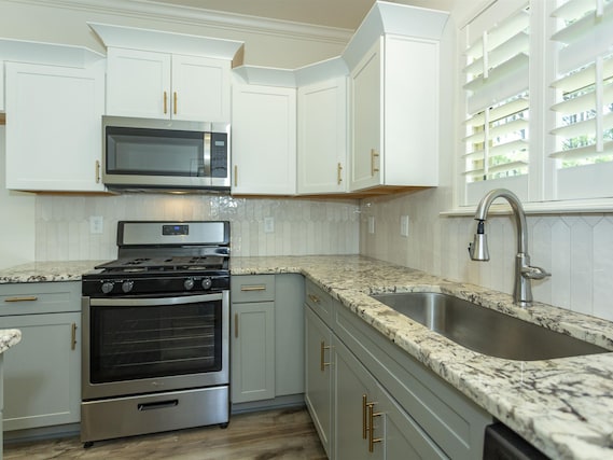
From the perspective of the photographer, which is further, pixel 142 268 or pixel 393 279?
pixel 142 268

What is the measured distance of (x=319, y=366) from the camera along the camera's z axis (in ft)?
5.70

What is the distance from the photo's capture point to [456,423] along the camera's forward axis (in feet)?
2.20

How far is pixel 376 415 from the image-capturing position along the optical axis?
1.03 meters

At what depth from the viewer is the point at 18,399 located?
5.92 feet

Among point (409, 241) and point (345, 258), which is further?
point (345, 258)

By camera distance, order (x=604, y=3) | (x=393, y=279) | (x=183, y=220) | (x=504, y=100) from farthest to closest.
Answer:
(x=183, y=220)
(x=393, y=279)
(x=504, y=100)
(x=604, y=3)

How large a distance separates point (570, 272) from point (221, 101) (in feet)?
6.89

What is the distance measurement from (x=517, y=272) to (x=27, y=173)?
2.63 metres

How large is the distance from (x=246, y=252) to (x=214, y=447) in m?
1.29

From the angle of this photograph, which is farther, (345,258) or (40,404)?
(345,258)

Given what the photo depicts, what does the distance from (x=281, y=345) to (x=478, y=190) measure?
4.76ft

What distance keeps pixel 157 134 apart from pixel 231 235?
0.88 meters

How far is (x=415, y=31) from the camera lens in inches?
66.4

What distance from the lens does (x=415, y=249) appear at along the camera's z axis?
6.44 feet

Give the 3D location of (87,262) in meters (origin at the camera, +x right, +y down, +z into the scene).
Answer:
(-1.52, 0.22, 2.32)

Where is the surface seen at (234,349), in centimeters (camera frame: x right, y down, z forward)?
(-44, 73, 204)

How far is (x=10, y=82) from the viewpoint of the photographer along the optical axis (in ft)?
6.54

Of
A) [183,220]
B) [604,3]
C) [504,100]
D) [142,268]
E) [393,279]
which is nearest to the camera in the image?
[604,3]

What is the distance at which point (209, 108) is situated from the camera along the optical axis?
2.22 metres

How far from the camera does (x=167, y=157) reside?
212 cm

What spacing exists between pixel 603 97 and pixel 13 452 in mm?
2964

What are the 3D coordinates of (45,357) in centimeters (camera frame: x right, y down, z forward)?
(-141, 69, 182)
